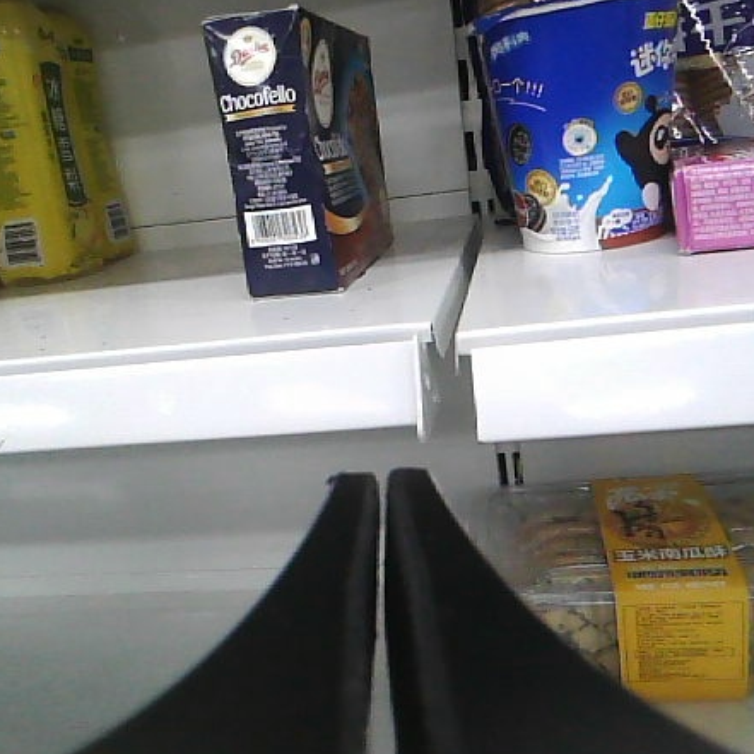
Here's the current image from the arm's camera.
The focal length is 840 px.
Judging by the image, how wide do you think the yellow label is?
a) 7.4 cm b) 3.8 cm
a
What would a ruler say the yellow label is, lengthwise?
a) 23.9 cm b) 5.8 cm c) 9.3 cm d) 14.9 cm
d
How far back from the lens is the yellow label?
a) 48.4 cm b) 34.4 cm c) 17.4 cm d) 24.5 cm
a
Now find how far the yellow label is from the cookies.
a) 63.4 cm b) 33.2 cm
b
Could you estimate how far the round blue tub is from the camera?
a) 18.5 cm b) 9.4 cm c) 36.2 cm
c
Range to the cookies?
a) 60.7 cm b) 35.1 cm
b
